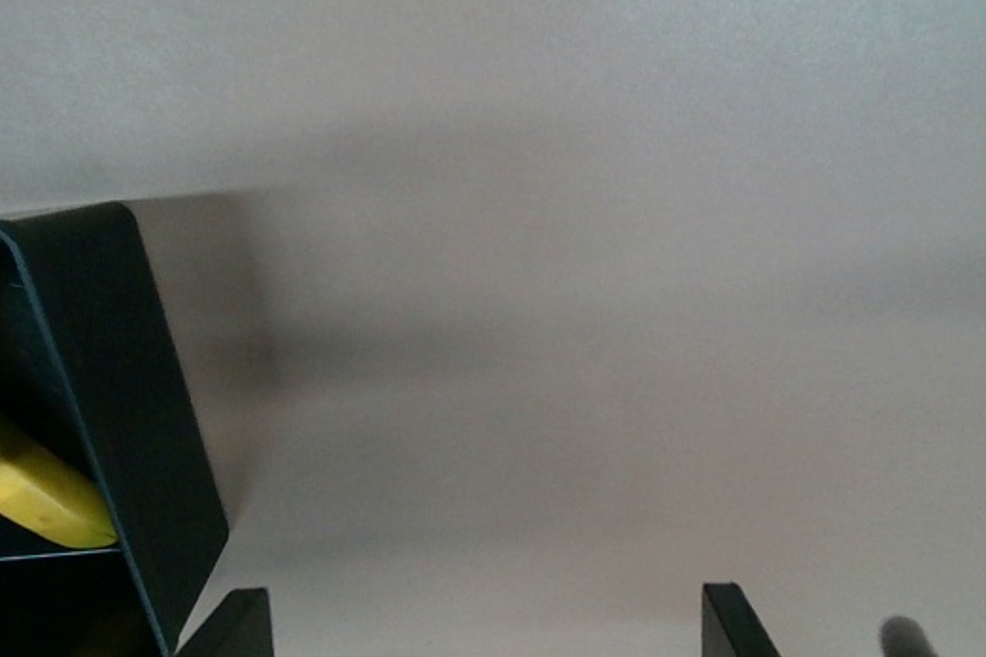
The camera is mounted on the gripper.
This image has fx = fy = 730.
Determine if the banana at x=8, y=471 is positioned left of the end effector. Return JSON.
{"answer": true}

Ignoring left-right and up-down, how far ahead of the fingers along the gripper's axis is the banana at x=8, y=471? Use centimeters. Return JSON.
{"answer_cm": 24.5}

